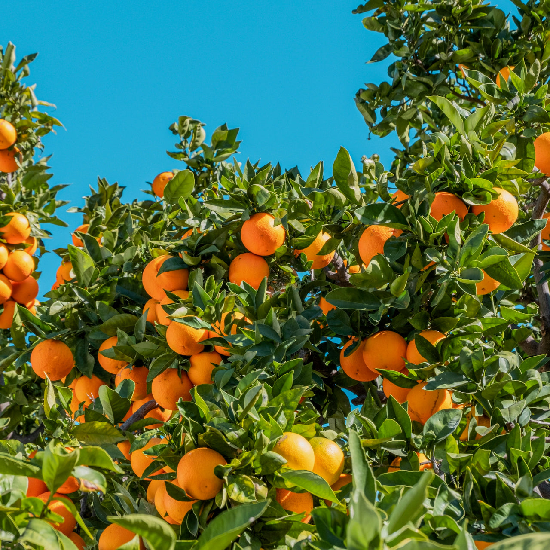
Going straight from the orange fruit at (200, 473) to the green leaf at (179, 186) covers 72 cm.
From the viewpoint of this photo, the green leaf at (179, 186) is 168 cm away.
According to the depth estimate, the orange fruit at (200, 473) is 113 cm from the camera.
